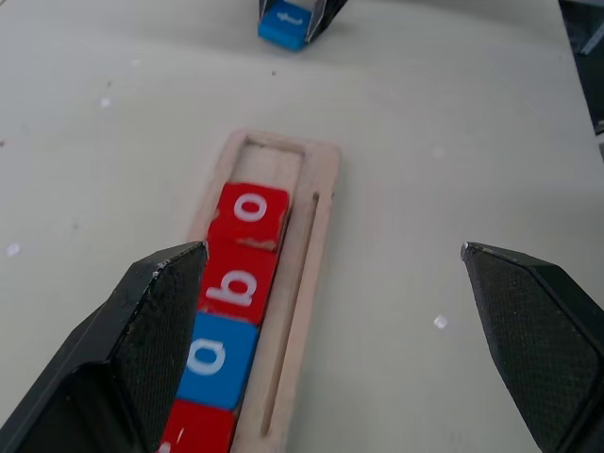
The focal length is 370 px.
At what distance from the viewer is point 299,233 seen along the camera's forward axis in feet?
0.553

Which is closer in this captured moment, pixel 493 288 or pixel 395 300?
pixel 493 288

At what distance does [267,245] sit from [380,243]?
5.2cm

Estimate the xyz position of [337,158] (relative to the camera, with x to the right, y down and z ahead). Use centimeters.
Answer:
(1.8, -3.6, 19.0)

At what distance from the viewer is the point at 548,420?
0.218 feet

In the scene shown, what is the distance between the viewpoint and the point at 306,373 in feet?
0.455

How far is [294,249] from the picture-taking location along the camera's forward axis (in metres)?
0.165

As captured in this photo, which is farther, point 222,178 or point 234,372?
point 222,178

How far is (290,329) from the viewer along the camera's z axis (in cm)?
14.8

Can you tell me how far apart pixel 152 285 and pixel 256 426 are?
0.270 feet

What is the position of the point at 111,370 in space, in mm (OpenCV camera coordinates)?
(-29, 21, 56)

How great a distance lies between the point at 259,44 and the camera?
0.236 m

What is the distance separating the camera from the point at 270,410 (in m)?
0.132

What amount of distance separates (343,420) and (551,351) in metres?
0.086

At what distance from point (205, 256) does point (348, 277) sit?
7.8cm

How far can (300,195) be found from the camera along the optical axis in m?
0.179

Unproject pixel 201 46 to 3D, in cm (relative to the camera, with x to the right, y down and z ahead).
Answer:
(-6.3, -11.4, 23.1)

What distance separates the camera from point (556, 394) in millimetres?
64

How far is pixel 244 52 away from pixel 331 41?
56 millimetres

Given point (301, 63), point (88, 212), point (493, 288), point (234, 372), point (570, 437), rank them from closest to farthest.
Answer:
point (570, 437) → point (493, 288) → point (234, 372) → point (88, 212) → point (301, 63)

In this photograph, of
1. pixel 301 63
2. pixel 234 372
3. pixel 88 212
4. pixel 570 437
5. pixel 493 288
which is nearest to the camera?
pixel 570 437

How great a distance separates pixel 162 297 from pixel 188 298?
0.047 ft

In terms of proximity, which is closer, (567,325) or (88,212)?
(567,325)
